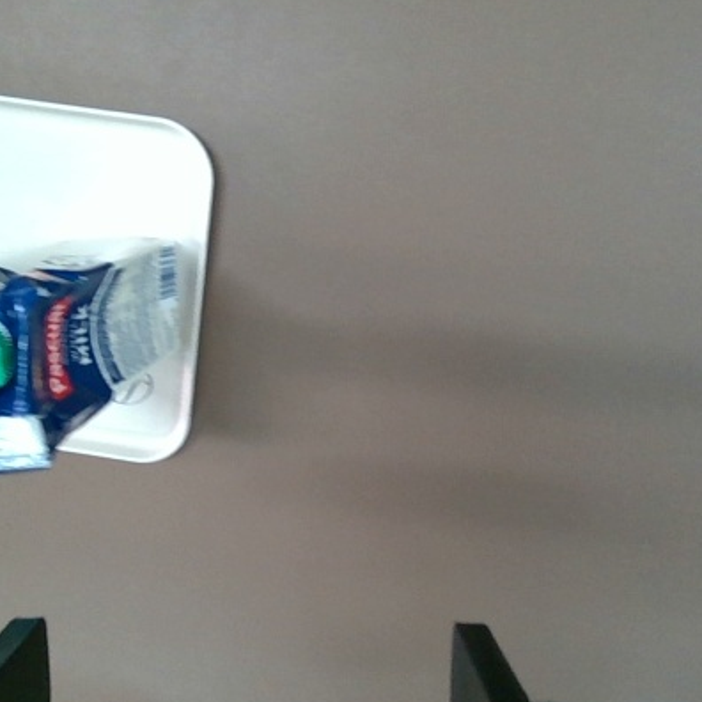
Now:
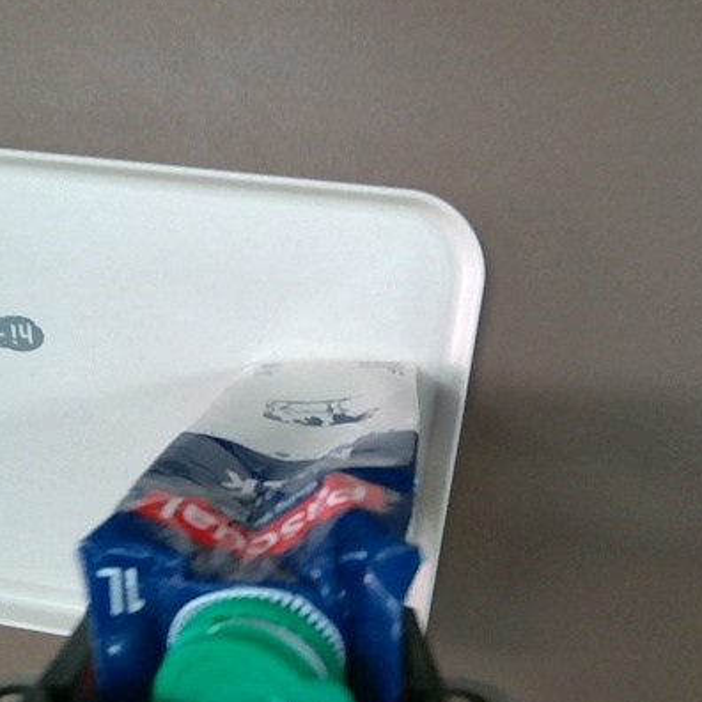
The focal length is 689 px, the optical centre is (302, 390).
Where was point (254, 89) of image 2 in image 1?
[56, 41]
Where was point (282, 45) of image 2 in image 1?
[73, 10]
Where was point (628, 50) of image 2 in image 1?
[305, 24]
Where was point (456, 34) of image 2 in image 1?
[191, 8]
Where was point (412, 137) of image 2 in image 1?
[165, 80]
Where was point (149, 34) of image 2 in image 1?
out of view
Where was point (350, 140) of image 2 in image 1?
[123, 81]
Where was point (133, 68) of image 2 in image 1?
out of view
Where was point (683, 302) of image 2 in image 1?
[349, 200]
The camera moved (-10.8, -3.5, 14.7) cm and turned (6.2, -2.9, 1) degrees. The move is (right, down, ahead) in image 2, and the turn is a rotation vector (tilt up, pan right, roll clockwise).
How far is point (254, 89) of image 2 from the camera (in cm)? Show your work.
Same point in image 1: (56, 41)
Lens distortion: small
Without the rotation = (56, 41) rotated by (-6.2, 2.9, -1) degrees = (100, 139)
Disparity in x = 100 - 254 = -154 px
Pixels from centre = 100 - 302 = -202 px
Depth = (focal length · move right - pixels from centre · move ahead) / disparity = (689 · (-10.8) - (-202) · 14.7) / (-154) = (-7441.2 - (-2969.4)) / (-154) = -4471.8 / (-154) = 29.0 cm
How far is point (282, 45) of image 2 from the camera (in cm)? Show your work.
Same point in image 1: (73, 10)
Lens distortion: small
Without the rotation = (73, 10) rotated by (-6.2, 2.9, -1) degrees = (116, 110)
Disparity in x = 116 - 282 = -166 px
Pixels from centre = 116 - 302 = -186 px
Depth = (focal length · move right - pixels from centre · move ahead) / disparity = (689 · (-10.8) - (-186) · 14.7) / (-166) = (-7441.2 - (-2734.2)) / (-166) = -4707 / (-166) = 28.4 cm
